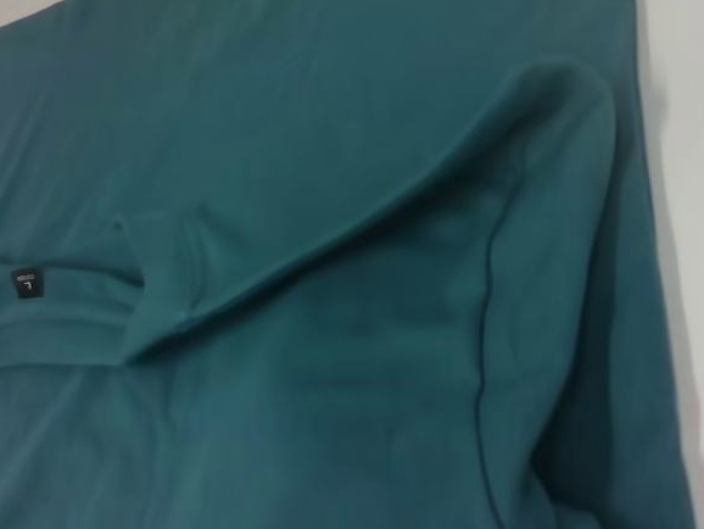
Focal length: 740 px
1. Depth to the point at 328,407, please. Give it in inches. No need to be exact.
10 inches
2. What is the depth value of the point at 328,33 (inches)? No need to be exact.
15 inches
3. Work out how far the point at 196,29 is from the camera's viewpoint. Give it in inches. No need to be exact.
17 inches
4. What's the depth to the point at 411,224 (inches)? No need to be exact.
11 inches
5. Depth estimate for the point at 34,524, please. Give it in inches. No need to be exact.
11 inches
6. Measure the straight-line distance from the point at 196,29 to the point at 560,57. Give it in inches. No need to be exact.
9 inches
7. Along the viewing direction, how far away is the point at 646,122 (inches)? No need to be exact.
11 inches
